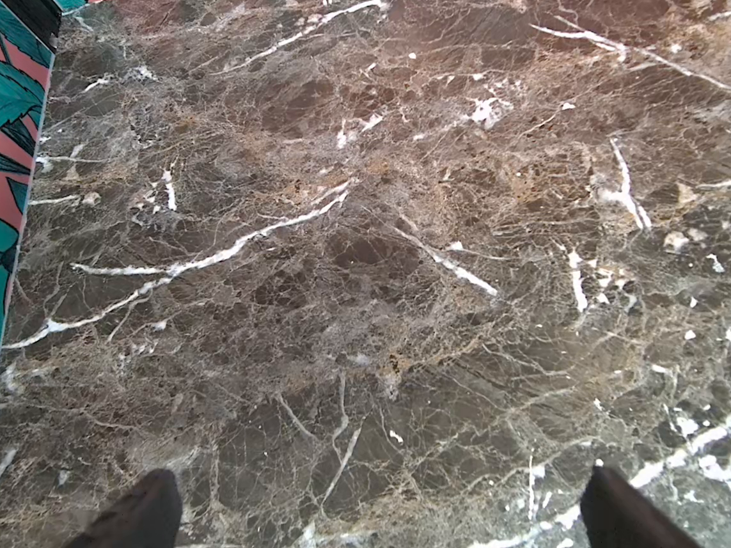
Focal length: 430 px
Operator: Judging by depth only, is the spot at pixel 561,359 nearer to the viewer than the spot at pixel 98,241? Answer yes or no.
Robot: Yes.
Operator: Judging by depth only, is the spot at pixel 121,64 nearer to the viewer than the spot at pixel 474,445? Answer yes or no.
Robot: No.
Operator: Judging by depth only, is the spot at pixel 161,109 nearer to the viewer than the spot at pixel 480,165? Answer yes or no.
Robot: No.
Operator: Distance of the spot at pixel 270,32 from the lens (millimetres)? Digits only.
Robot: 405
